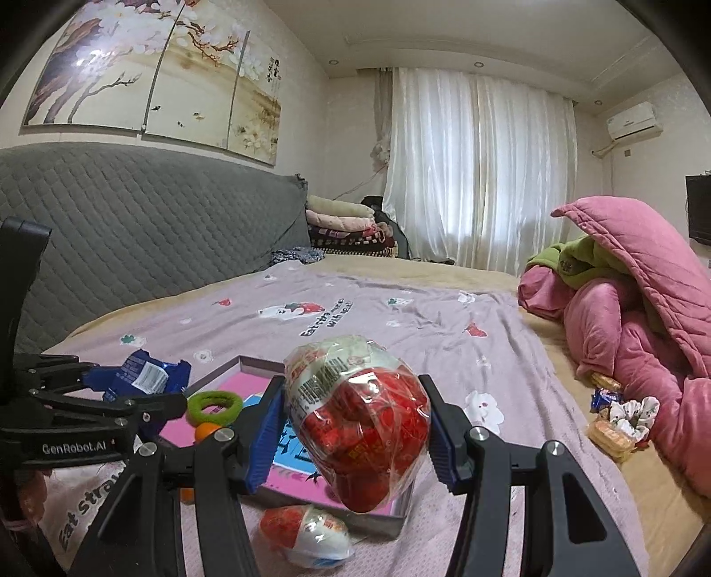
Could you tell me how far apart the red-and-white wrapped egg at [360, 422] and the point at [222, 373] really are? Answer in centimetres. Use a full sentence.
The red-and-white wrapped egg at [360, 422] and the point at [222, 373] are 38 cm apart.
what is distance of the point at [387, 517] to the camera
Answer in centimetres. Use a full sentence.
The camera's distance to the point at [387, 517] comes out to 16 cm.
Which is more close to camera, the point at [482, 109] or the red-and-white wrapped egg at [360, 422]? Use a full sentence.
Out of the point at [482, 109] and the red-and-white wrapped egg at [360, 422], closest to the camera is the red-and-white wrapped egg at [360, 422].
Which is farther away in this picture, the point at [162, 408] or the point at [222, 373]? Use a full sentence.
Of the point at [162, 408] and the point at [222, 373], the one sitting further away is the point at [222, 373].
what is distance of the point at [252, 132] to the camera
Answer in centimetres. Use a full sentence.
The point at [252, 132] appears at a camera distance of 144 cm.
Estimate the camera's range to the point at [574, 304]. Answer in centimetres. Use a full sentence.
The camera's distance to the point at [574, 304] comes out to 52 cm.
